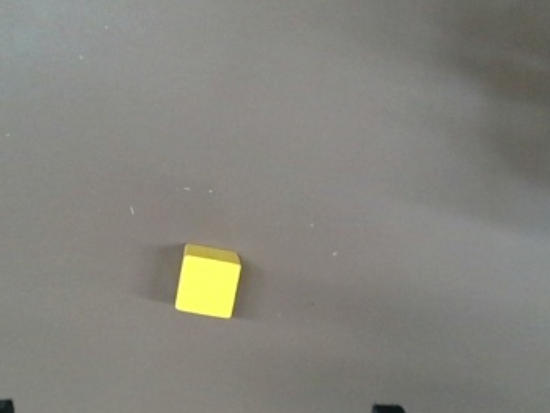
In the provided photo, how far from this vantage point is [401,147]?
0.57 metres

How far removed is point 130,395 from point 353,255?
0.824 ft

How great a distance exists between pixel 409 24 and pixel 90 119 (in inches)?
11.77

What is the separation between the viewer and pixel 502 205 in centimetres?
58.5

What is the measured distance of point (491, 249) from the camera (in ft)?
1.94

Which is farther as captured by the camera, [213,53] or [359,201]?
[359,201]

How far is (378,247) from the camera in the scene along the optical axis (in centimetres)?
57.9

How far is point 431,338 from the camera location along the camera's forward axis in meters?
0.60

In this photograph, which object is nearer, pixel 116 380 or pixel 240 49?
pixel 240 49

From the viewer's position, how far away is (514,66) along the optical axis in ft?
1.85

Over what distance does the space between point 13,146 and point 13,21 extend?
4.31 inches

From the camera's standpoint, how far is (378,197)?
1.874ft

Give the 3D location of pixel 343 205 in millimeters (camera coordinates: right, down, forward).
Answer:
(63, -1, 569)

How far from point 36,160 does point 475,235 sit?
0.41 meters

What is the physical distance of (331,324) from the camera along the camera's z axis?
0.59 metres

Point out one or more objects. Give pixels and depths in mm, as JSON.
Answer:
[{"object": "block", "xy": [210, 280], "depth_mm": 522}]

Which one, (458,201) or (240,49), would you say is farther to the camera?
(458,201)

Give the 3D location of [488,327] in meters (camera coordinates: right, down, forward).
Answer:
(0.207, 0.118, 0.602)
